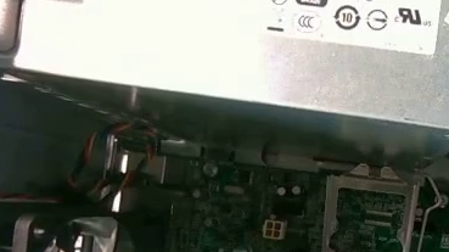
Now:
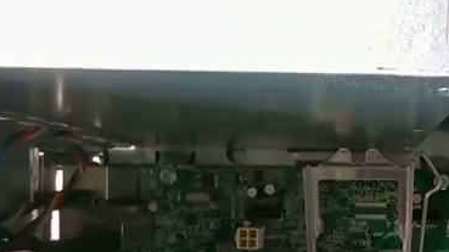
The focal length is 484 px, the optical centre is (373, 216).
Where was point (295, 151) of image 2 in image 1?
[319, 160]
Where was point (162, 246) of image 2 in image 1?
[198, 228]
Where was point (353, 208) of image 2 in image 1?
[364, 214]
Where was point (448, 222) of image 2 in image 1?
[443, 235]
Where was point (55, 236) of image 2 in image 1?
[115, 209]
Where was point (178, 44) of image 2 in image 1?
[269, 86]
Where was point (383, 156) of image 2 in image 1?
[395, 174]
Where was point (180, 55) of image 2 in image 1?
[270, 94]
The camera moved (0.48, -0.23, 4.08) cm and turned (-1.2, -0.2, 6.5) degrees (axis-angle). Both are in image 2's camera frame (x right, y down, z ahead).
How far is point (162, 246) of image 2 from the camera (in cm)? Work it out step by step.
Match in image 1: (198, 228)
Lens distortion: small
Corrected for the turn = (198, 228) rotated by (1.2, 0.2, -6.5) degrees = (202, 237)
Parallax in x = 202 - 162 = 40 px
Pixels from centre = 202 - 373 = -171 px
Depth = (focal length * move right - pixels from centre * move ahead) / parallax = (484 * 0.48 - (-171) * 4.08) / 40 = (232.32 - (-697.68)) / 40 = 930 / 40 = 23.2 cm
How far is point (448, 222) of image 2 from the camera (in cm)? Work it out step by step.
Match in image 1: (443, 235)
Lens distortion: small
Corrected for the turn = (443, 235) rotated by (1.2, 0.2, -6.5) degrees = (446, 217)
Parallax in y = 217 - 222 = -5 px, too small to triangulate
Depth by eye: about 23.5 cm
